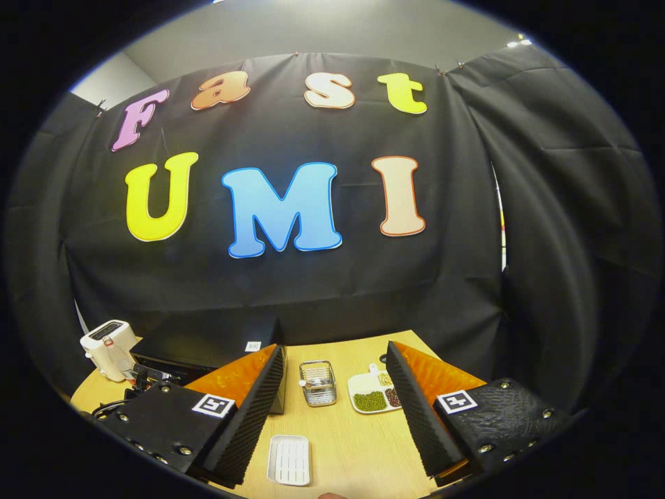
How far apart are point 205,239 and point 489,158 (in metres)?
1.10

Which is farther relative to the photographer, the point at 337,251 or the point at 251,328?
the point at 337,251

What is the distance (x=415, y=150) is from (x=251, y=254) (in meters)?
0.68

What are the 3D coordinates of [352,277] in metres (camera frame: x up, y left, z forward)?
(-0.099, -0.062, 0.681)

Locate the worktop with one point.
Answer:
(364,443)

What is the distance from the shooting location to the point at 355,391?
0.42m

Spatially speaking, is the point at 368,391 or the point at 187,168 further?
the point at 187,168

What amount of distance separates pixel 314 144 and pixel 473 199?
613 millimetres

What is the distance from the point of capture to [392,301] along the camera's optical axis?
704 millimetres

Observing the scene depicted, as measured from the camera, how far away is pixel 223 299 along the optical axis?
61.9 cm

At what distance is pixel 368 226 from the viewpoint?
2.223 feet

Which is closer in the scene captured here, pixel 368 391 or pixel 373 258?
pixel 368 391

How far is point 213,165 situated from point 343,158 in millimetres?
416

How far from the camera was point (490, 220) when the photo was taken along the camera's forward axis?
2.285ft

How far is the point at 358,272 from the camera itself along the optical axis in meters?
0.68

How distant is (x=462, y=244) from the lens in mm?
709

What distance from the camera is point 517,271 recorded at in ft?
2.01

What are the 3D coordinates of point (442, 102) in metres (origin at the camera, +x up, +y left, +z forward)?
(0.735, -0.484, 0.669)
